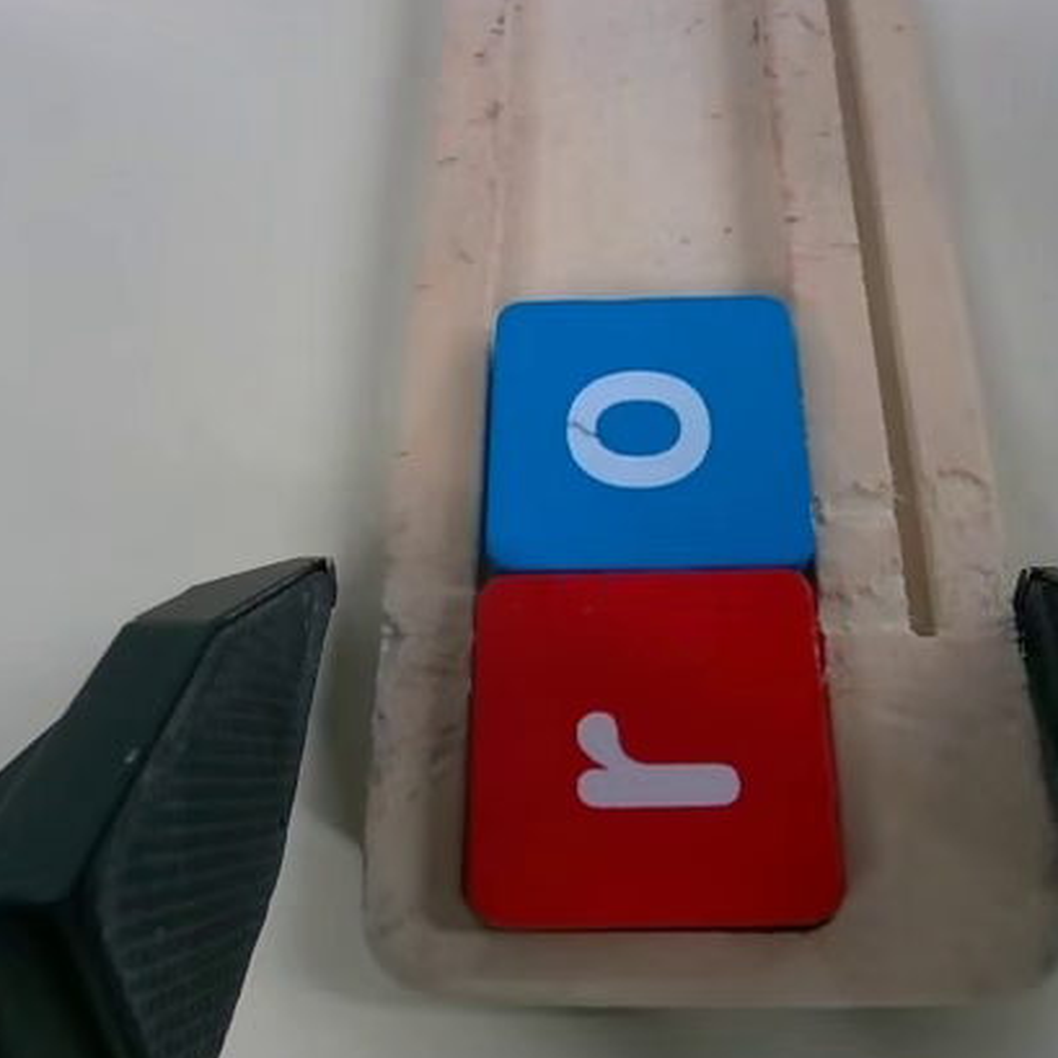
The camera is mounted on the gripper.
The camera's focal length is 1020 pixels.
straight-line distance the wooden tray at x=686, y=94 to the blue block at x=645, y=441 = 5.5 cm.
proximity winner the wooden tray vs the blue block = The blue block.
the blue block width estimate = 3.0 cm.
